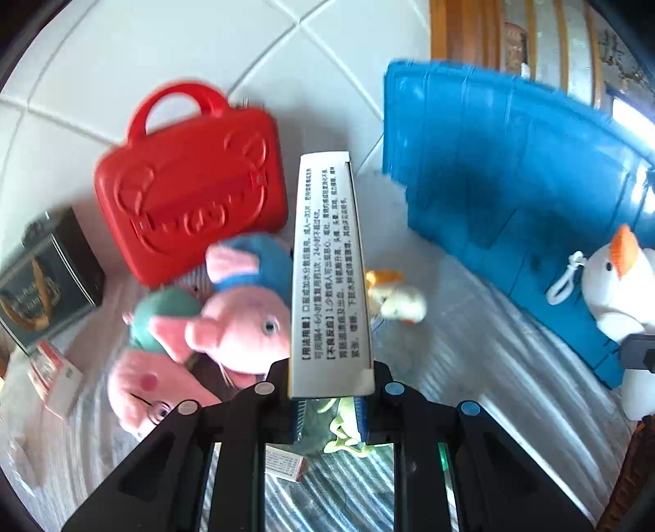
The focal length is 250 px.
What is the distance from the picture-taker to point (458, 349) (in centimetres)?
26.7

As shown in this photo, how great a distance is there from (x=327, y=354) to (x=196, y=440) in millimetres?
49

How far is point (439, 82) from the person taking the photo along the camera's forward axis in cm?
21.4

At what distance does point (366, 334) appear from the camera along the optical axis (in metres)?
0.076

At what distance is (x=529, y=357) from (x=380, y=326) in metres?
0.217

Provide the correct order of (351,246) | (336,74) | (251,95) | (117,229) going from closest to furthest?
1. (351,246)
2. (117,229)
3. (251,95)
4. (336,74)

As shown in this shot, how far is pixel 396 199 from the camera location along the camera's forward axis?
22.33 inches

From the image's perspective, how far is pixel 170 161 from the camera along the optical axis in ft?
0.827

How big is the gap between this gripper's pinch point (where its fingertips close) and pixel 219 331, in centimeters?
11.8

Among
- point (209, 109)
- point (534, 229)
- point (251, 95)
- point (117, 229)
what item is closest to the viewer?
point (534, 229)

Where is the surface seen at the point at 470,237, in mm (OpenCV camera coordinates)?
(195, -54, 299)

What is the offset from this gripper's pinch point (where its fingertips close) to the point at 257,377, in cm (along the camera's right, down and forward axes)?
(-7.4, 7.3, 12.0)

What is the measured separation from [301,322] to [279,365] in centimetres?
2.9

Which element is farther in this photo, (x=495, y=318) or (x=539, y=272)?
(x=495, y=318)

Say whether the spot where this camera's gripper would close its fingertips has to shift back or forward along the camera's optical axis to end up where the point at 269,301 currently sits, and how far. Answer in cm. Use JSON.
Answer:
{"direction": "forward", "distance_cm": 11.5}

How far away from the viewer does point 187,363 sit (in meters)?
0.221

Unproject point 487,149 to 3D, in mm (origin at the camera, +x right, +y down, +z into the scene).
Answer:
(180, -142, 213)

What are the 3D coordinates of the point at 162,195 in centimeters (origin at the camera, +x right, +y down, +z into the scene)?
(-21.6, -10.8, 26.8)

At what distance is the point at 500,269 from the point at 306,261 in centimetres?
30.7

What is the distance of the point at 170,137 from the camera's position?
0.791 ft

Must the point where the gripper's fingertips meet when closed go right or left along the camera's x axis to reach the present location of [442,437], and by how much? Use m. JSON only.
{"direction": "right", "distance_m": 0.037}

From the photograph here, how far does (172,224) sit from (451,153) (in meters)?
0.380

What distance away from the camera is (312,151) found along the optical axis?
561 millimetres

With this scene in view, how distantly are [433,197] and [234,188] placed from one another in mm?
284

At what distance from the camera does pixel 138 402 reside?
0.155m

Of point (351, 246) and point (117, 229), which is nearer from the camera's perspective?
point (351, 246)

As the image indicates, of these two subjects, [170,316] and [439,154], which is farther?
[439,154]
